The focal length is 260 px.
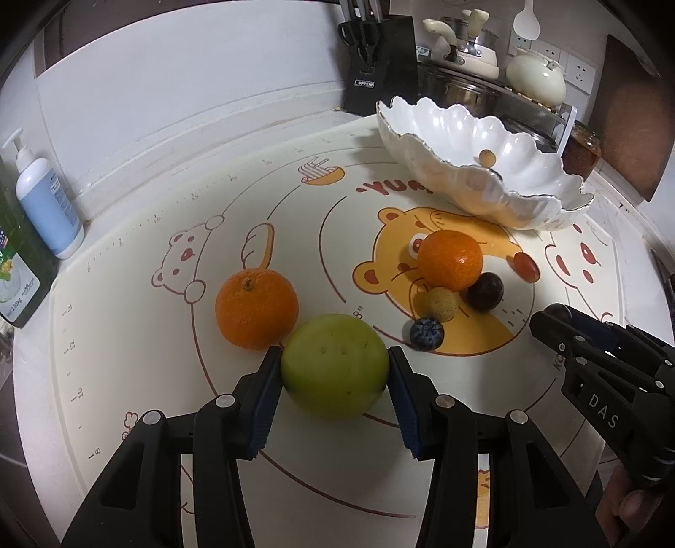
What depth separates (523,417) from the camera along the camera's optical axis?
0.057 meters

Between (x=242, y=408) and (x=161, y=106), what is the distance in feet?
1.296

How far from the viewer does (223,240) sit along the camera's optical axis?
20.3 cm

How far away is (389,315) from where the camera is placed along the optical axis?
163 mm

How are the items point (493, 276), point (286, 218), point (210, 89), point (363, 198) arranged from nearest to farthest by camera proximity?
1. point (493, 276)
2. point (286, 218)
3. point (363, 198)
4. point (210, 89)

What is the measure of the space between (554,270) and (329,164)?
0.277 m

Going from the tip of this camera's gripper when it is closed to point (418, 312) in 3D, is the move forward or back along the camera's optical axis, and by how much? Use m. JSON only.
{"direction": "forward", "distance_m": 0.035}

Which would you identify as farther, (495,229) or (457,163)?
(457,163)

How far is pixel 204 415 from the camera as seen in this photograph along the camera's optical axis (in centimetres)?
6.3

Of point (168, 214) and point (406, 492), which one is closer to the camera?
point (406, 492)

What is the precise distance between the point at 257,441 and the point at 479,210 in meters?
0.229

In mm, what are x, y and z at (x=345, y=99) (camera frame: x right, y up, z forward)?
(22, 367, 414)

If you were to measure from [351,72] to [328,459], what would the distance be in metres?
0.561

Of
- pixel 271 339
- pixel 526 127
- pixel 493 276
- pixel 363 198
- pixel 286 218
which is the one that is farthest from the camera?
pixel 526 127

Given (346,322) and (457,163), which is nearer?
(346,322)

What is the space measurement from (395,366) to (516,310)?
13.9cm

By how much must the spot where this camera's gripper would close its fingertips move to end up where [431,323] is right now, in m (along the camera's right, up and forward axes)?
(0.057, 0.013, 0.014)

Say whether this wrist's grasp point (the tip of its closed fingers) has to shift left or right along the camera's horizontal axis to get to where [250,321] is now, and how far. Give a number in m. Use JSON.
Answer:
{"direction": "left", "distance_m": 0.041}

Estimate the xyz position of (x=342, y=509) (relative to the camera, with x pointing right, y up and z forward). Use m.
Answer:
(0.004, -0.112, 0.094)

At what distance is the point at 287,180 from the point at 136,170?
0.233 m

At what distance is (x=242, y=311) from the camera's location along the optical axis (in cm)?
12.3

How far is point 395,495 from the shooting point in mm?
98

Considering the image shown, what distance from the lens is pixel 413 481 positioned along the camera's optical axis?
10.3 cm

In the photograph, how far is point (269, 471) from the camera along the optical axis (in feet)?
0.347

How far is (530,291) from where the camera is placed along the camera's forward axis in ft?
0.583

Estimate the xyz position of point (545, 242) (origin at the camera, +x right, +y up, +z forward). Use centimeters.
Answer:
(24.0, 5.0, 22.0)

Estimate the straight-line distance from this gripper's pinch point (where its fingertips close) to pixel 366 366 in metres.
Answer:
0.040
